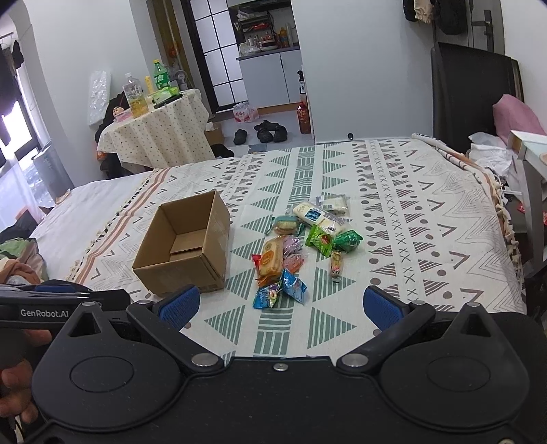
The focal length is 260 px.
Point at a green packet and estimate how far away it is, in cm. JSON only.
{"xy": [318, 239], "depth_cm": 45.8}
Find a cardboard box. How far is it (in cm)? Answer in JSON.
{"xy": [183, 247], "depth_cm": 54.2}
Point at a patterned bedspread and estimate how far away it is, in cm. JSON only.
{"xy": [424, 214], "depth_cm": 47.5}
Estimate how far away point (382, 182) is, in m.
0.600
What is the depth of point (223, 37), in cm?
257.8
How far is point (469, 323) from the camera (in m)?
0.068
